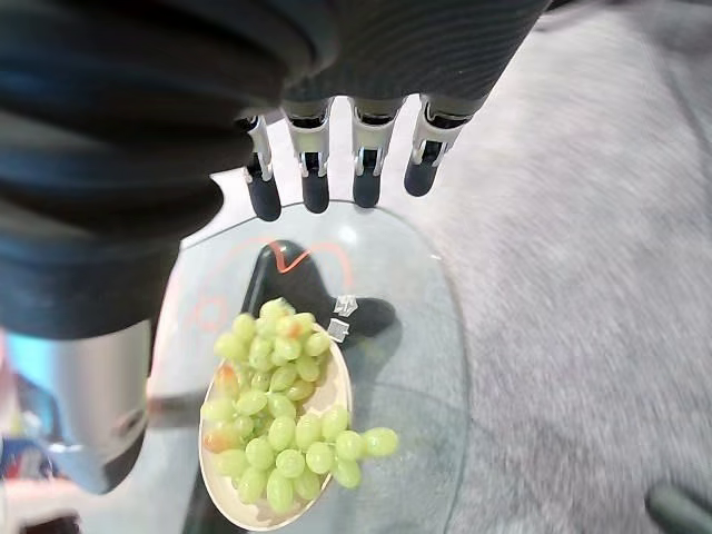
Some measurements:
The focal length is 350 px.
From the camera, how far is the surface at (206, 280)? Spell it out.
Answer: Fifty-five centimetres.
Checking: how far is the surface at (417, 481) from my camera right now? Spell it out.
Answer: Twenty-seven centimetres.
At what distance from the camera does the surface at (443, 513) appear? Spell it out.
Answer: Twenty-seven centimetres.
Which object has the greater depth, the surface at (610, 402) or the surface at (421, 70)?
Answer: The surface at (610, 402).
